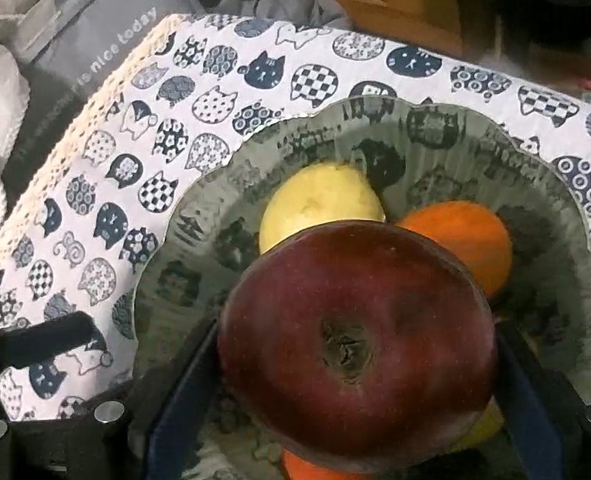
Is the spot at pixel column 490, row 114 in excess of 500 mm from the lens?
No.
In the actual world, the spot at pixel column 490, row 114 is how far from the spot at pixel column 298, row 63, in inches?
6.1 in.
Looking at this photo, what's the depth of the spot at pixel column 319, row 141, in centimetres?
28.9 cm.
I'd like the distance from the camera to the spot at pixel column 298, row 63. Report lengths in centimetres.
32.0 cm.
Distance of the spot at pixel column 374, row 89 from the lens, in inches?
11.1 in.
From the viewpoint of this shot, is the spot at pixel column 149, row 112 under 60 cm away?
Yes.
